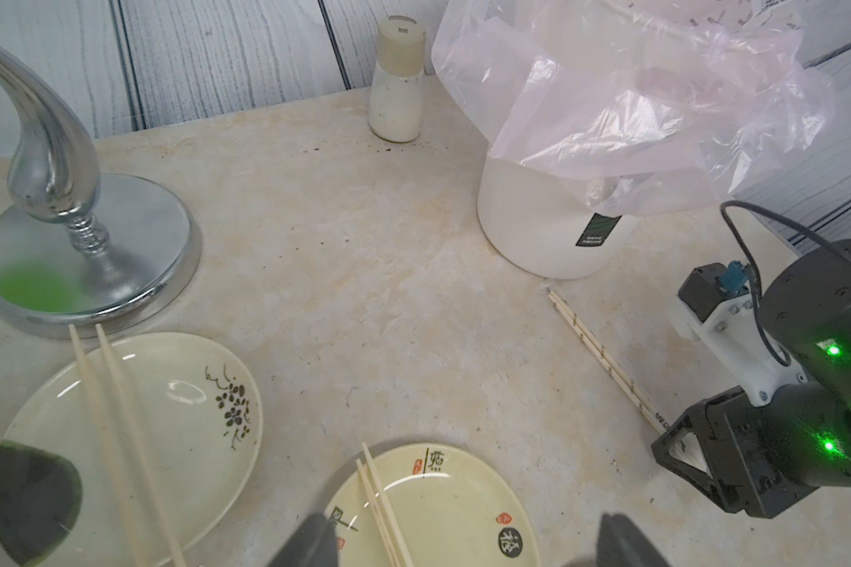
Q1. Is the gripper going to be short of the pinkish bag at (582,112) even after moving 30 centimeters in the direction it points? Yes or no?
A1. No

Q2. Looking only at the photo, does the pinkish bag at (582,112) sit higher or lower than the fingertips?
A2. Higher

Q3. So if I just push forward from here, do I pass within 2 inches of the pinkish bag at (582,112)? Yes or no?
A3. No

